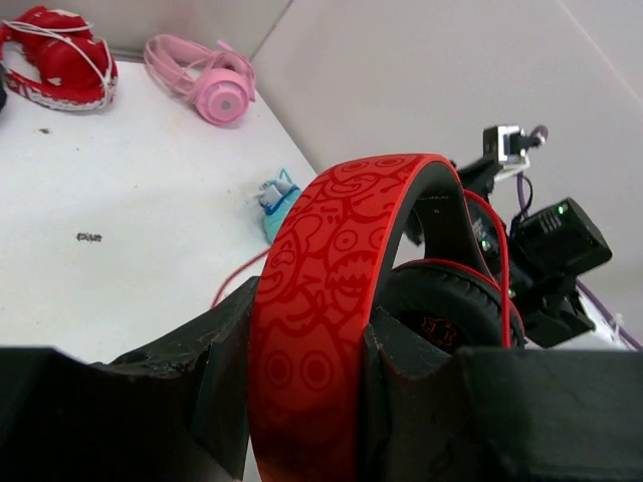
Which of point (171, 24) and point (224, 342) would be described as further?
point (171, 24)

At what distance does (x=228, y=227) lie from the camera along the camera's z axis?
0.654m

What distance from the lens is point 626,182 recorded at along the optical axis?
638mm

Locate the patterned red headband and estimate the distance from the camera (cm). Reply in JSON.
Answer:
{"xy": [332, 301], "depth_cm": 10.1}

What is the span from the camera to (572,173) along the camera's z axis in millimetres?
676

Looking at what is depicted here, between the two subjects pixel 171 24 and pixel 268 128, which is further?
pixel 268 128

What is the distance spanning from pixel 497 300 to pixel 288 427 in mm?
140

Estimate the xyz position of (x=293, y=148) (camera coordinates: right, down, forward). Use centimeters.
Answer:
(-6.5, -22.8, 93.2)

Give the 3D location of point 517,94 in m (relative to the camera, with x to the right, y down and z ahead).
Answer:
(0.345, -0.263, 0.688)

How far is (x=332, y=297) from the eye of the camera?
0.102 meters

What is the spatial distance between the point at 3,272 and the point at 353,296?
457 millimetres

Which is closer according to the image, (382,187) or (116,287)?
(382,187)

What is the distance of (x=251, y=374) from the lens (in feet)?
0.348

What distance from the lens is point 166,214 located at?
1.917ft

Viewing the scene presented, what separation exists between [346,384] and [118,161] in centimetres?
59.2

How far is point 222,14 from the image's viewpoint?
0.796 m

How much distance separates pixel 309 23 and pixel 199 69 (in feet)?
0.908

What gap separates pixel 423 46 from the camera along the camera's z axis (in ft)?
2.456
